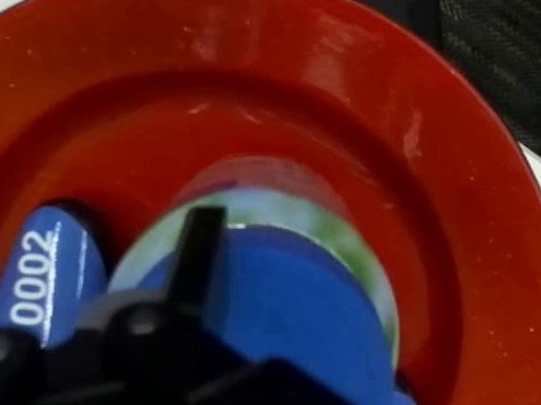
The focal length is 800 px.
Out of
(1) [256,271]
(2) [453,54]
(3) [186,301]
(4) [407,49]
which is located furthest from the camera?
(2) [453,54]

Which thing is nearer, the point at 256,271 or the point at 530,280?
the point at 256,271

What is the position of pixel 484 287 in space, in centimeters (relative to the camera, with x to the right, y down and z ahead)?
(7.5, 3.0, 27.9)

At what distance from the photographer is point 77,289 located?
10.04 inches

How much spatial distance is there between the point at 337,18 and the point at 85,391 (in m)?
0.184

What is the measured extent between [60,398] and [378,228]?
7.51 inches

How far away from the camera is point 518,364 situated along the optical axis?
281 mm

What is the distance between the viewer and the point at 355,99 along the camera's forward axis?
272 millimetres

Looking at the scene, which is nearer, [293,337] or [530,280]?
[293,337]

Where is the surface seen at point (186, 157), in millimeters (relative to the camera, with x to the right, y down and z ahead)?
(-30, -16, 288)

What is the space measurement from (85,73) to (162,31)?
3.0 centimetres

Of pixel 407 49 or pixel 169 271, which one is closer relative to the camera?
pixel 169 271

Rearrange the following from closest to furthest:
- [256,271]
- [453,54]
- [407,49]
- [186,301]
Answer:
1. [186,301]
2. [256,271]
3. [407,49]
4. [453,54]

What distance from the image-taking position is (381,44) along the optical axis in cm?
26.7

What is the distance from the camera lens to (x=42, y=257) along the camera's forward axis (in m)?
0.257

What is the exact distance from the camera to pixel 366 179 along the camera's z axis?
0.287 metres

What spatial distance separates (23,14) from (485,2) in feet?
2.887

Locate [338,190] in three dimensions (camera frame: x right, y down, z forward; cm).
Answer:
(2.4, -0.4, 28.6)

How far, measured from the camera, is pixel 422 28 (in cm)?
102.9

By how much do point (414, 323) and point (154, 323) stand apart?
0.638ft

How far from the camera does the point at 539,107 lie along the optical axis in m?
1.062

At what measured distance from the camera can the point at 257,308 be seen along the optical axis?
0.145 meters

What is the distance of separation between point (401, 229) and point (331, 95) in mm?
55
